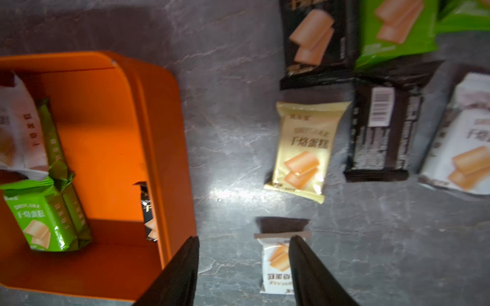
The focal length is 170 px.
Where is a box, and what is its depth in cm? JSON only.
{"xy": [113, 94], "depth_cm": 16.2}
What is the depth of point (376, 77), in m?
0.128
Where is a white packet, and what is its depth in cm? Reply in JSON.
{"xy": [276, 268], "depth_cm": 17.8}
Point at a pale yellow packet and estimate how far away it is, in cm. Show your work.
Position in the image: (308, 122)
Edge pixels: (289, 193), (312, 104)
Apparent size = sqrt((312 - 289)^2 + (193 - 104)^2) = 92 px
Physical size: about 7.2 cm
Depth = focal length * physical size / apparent size = 170 * 7.2 / 92 = 13.3 cm
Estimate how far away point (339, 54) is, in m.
0.123
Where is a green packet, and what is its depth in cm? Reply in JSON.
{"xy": [397, 22], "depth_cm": 11.5}
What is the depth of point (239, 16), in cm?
13.6
